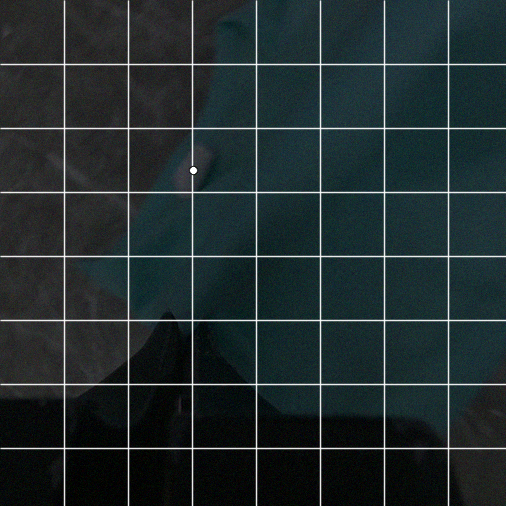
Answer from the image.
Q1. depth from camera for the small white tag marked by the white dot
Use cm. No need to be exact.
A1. From the viewpoint of this photo, the small white tag marked by the white dot is 24 centimeters away.

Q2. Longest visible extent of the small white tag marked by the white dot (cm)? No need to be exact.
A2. The longest visible dimension of the small white tag marked by the white dot is 3 centimeters.

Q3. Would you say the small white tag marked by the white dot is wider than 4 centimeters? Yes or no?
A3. no

